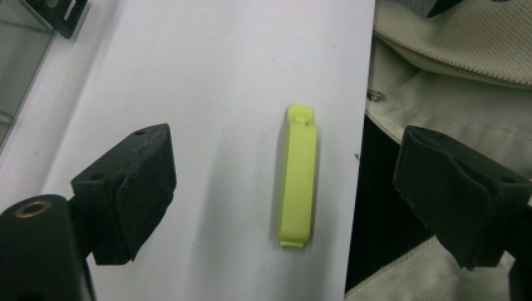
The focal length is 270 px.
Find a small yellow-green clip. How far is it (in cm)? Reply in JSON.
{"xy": [297, 179], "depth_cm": 12.4}
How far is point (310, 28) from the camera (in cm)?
15.4
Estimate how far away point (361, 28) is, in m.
0.159
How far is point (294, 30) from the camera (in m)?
0.153
